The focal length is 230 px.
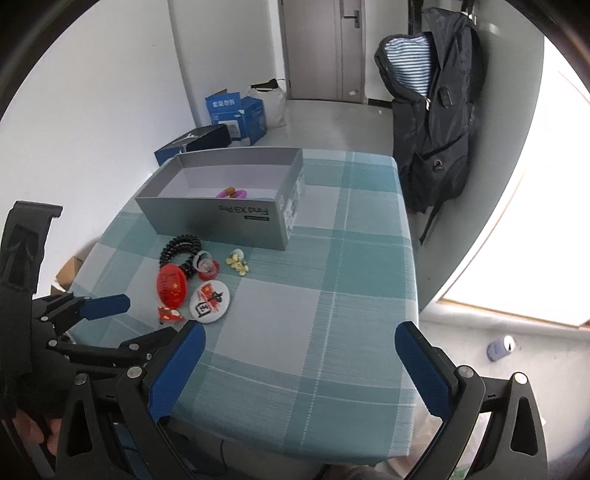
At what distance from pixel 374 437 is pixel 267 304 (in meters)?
0.14

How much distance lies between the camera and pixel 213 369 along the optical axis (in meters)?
0.15

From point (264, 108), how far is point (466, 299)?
5.007ft

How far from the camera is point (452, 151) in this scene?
316 mm

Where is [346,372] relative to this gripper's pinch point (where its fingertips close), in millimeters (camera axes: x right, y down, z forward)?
(31, 47, 17)

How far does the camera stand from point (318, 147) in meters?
1.24

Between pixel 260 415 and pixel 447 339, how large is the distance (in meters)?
0.61

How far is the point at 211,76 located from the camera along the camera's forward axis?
106.3 cm

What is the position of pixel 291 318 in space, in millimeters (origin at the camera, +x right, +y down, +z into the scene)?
(-8, 50, 178)

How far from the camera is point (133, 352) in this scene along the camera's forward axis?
0.10 m

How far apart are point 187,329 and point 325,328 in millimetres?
108

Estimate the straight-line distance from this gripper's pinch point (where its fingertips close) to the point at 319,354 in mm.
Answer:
48

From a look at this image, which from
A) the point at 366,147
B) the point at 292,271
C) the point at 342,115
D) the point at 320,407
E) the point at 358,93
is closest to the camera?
the point at 320,407

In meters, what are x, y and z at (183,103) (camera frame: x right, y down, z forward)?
(-0.677, -0.871, 0.956)

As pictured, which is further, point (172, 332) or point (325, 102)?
point (325, 102)

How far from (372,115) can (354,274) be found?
200.1 cm

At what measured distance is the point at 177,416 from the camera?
0.413 feet

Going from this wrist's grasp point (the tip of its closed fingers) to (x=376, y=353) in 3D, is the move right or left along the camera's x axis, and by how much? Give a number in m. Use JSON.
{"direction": "right", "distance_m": 0.055}

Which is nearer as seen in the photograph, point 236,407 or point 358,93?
point 236,407

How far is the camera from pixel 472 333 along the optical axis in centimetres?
52.2

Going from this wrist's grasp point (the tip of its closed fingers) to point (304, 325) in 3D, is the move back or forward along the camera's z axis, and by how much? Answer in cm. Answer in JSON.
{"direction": "forward", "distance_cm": 4.4}

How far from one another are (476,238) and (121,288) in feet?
1.75

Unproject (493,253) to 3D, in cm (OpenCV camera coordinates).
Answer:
(35.6, -0.5, 31.0)

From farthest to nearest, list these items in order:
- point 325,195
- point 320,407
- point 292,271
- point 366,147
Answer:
point 366,147 > point 325,195 > point 292,271 > point 320,407

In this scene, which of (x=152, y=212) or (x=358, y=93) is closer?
(x=152, y=212)

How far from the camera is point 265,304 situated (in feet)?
0.61

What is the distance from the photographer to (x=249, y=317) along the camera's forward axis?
7.12 inches
